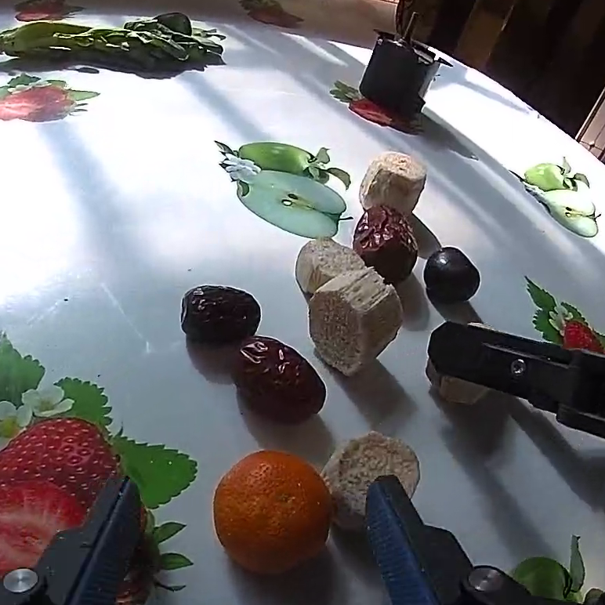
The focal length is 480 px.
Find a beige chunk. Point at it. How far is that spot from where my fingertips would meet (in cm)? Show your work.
Where the fingertips would meet: pixel (252, 483), depth ~ 13.1 cm
Beige chunk: pixel (353, 313), depth ~ 15.5 cm
Ahead = object depth - fingertip depth = 15.5 - 13.1 = 2.4 cm
Right of the fingertips ~ 3.3 cm
Down from the fingertips ~ -4.9 cm
Straight-line distance = sqrt(ahead**2 + right**2 + down**2) = sqrt(2.4**2 + 3.3**2 + (-4.9)**2) = 6.4 cm
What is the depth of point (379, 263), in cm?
19.7
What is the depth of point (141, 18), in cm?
40.5
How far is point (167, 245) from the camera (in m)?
0.19
